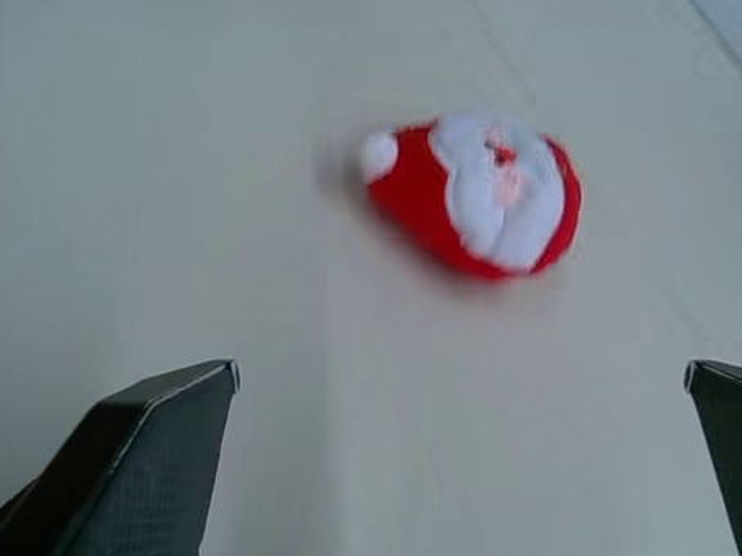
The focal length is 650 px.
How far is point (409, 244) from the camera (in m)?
0.232
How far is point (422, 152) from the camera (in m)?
0.213
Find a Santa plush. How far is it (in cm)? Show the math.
Pixel: (481, 188)
Edge pixels: (455, 115), (495, 278)
Size in pixels = √((495 − 455)² + (278 − 115)²) = 168 px
Physical size ≈ 5.9 cm
Depth = focal length × physical size ÷ size in pixels = 650 × 5.9 ÷ 168 = 22.8 cm
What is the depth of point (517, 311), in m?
0.246
